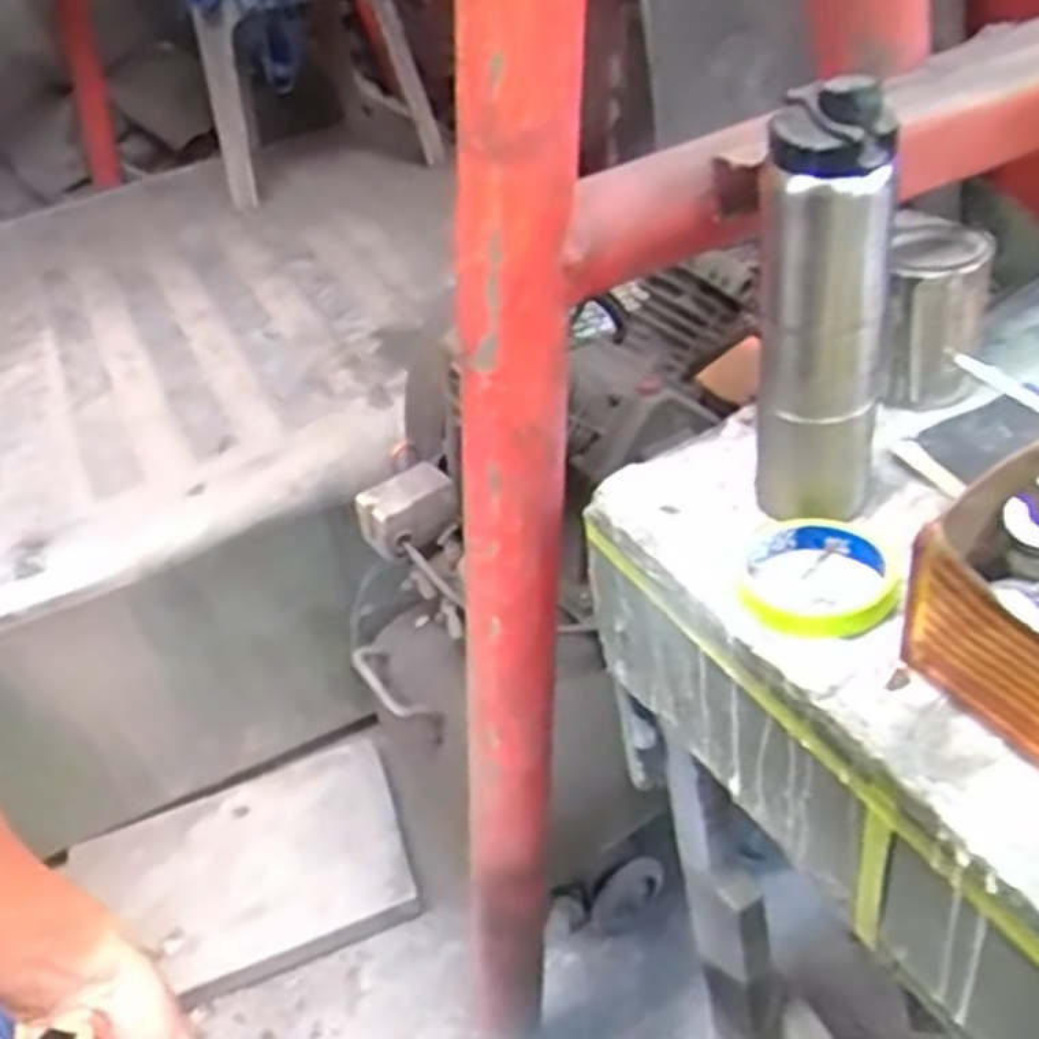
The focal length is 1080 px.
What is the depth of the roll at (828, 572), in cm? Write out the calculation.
Opposite edges: (736, 582), (901, 582)
True size: about 9.7 cm
Apparent size = 901 - 736 = 165 px
Distance = focal length * true size / apparent size = 1080 * 9.7 / 165 = 63.5 cm
